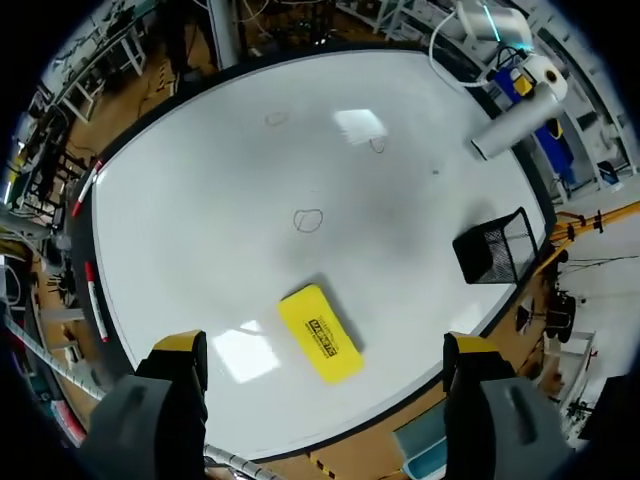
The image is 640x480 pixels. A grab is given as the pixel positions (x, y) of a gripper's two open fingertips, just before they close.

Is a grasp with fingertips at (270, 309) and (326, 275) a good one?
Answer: No

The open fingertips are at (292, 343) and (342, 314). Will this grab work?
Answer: Yes

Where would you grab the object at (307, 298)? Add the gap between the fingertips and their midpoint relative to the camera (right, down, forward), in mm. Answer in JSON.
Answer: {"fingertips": [[293, 348], [347, 318]], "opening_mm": 70, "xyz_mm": [-5, 99, 220]}

